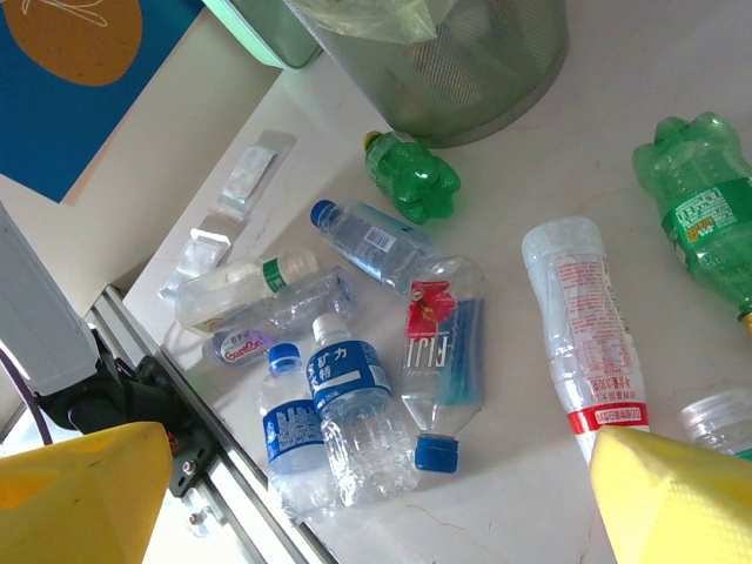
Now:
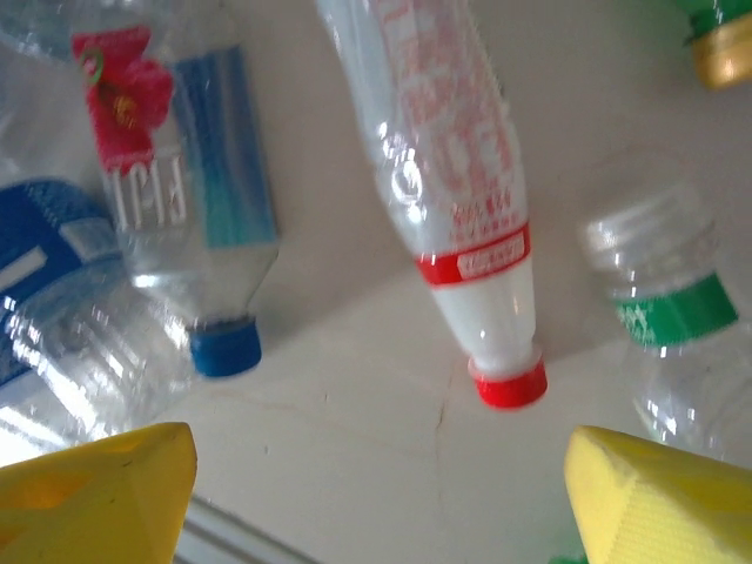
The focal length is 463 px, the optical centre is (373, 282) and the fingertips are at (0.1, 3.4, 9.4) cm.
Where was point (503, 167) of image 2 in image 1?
[625, 364]
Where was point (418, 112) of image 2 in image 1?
[576, 328]
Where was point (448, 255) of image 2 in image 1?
[589, 409]
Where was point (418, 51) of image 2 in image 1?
[579, 302]
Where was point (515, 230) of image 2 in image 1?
[633, 403]
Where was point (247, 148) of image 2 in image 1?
[477, 346]
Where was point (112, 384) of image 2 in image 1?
[356, 473]
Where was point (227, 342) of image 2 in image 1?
[439, 447]
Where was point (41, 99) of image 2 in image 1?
[370, 310]
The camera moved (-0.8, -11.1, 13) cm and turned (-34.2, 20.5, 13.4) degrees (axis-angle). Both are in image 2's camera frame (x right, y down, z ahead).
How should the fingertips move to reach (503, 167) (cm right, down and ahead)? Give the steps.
Match in image 1: (625, 364)
Lens distortion: small
With the camera's turn undone = (625, 364) rotated by (34.2, -20.5, -13.4) degrees = (429, 38)
Shift in y = 38 - 167 = -129 px
Pixels from centre = 38 - 282 = -244 px
Depth = (focal length · move down - pixels from centre · move ahead) / shift = (463 · (-11.1) - (-244) · 13) / (-129) = (-5139.3 - (-3172)) / (-129) = -1967.3 / (-129) = 15.3 cm
Right of the camera = (x - centre x) · depth / focal length = (503 - 373) · 15.3 / 463 = 4.3 cm
Down from the camera = (y - centre y) · depth / focal length = (167 - 282) · 15.3 / 463 = -3.8 cm
Offset = (right, down, depth) - fingertips = (4.3, -3.8, 15.3) - (0.1, 3.4, 9.4) = (4.2, -7.2, 5.9) cm
If I closed now, would that point be between the fingertips? no
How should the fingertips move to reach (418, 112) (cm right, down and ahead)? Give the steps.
Match in image 1: (576, 328)
Lens distortion: small
With the camera's turn undone = (576, 328) rotated by (34.2, -20.5, -13.4) degrees = (382, 5)
Shift in y = 5 - 112 = -107 px
Pixels from centre = 5 - 282 = -277 px
Depth = (focal length · move down - pixels from centre · move ahead) / shift = (463 · (-11.1) - (-277) · 13) / (-107) = (-5139.3 - (-3601)) / (-107) = -1538.3 / (-107) = 14.4 cm
Right of the camera = (x - centre x) · depth / focal length = (418 - 373) · 14.4 / 463 = 1.4 cm
Down from the camera = (y - centre y) · depth / focal length = (112 - 282) · 14.4 / 463 = -5.3 cm
Offset = (right, down, depth) - fingertips = (1.4, -5.3, 14.4) - (0.1, 3.4, 9.4) = (1.3, -8.7, 5.0) cm
If I closed now, would that point be between the fingertips? no
